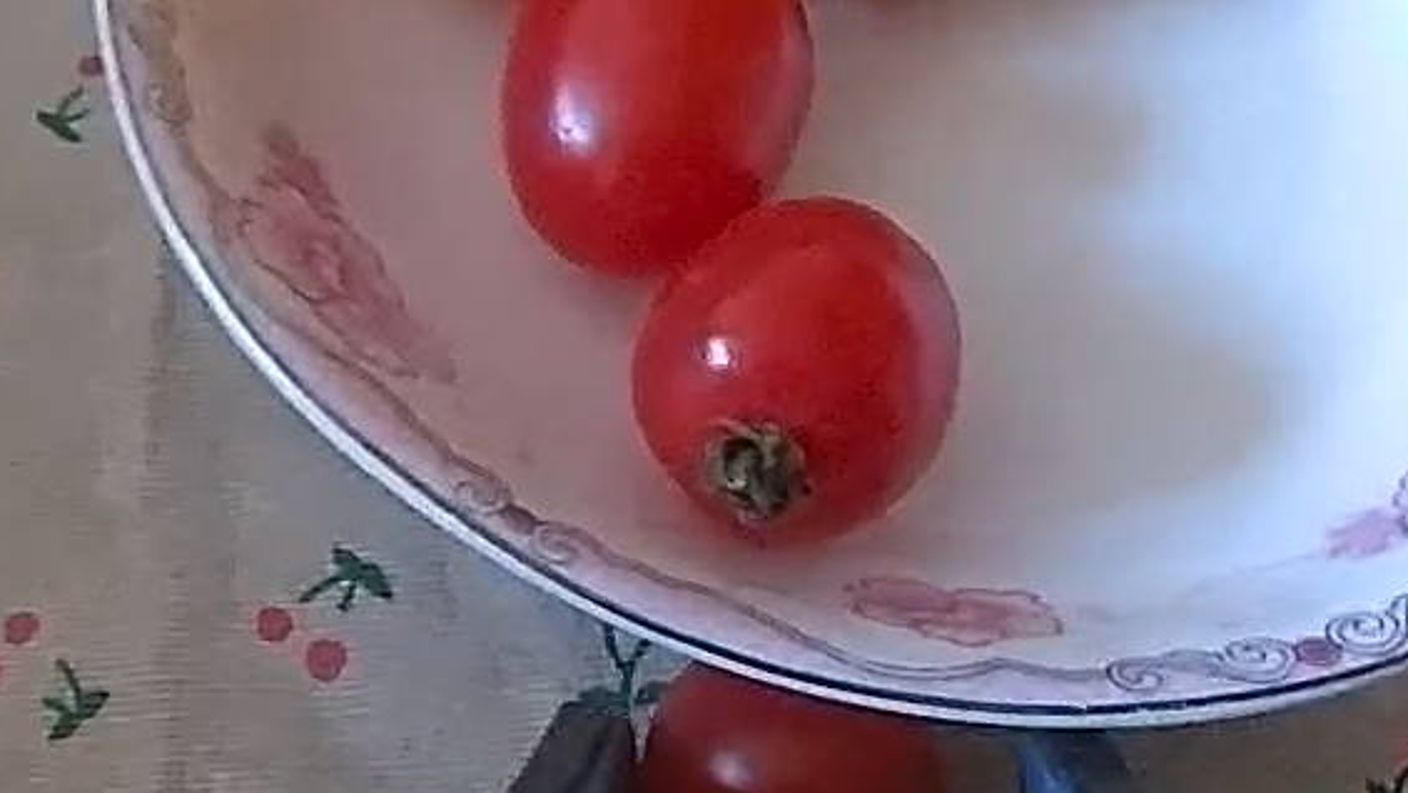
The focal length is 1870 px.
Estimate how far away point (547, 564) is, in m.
0.147
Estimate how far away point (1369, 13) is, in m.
0.230
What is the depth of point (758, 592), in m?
0.158
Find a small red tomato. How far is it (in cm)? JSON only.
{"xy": [798, 360], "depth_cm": 16.2}
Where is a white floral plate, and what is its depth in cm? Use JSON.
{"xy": [1339, 203], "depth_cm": 21.6}
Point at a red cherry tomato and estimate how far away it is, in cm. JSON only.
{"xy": [661, 68], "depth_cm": 17.8}
